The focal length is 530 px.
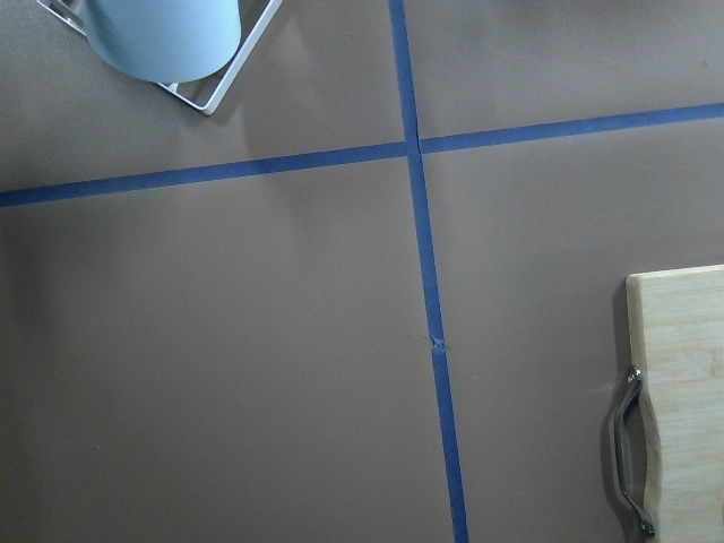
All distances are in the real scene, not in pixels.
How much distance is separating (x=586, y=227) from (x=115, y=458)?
0.355 m

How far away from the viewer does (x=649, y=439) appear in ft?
1.165

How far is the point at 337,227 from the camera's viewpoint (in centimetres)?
35.3

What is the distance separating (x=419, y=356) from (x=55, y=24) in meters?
0.326

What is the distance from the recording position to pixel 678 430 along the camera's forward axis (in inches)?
13.72

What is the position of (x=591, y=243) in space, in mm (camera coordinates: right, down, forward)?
(155, -21, 358)

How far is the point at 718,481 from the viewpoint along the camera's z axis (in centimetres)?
35.0

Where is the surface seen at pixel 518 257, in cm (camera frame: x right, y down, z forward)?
(10.6, -1.2, 35.7)

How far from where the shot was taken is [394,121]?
35.2cm

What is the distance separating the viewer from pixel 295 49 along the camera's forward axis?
1.143ft

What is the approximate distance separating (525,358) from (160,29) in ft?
0.951

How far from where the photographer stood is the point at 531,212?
0.356m

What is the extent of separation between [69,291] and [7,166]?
92mm

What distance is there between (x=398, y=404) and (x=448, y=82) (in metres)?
0.220

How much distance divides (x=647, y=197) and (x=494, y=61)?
0.455 feet

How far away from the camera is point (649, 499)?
1.171 feet

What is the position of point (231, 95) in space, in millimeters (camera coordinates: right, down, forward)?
(-87, -119, 349)

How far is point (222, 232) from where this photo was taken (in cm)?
35.2
